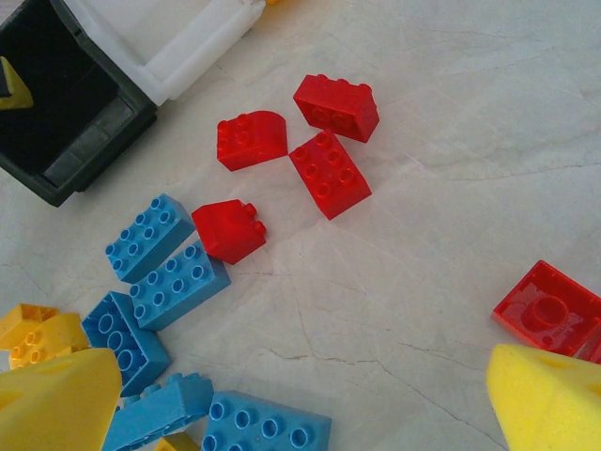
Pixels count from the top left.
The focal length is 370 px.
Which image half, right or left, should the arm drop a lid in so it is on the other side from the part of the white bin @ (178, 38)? right
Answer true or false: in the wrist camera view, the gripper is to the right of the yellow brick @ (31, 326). true
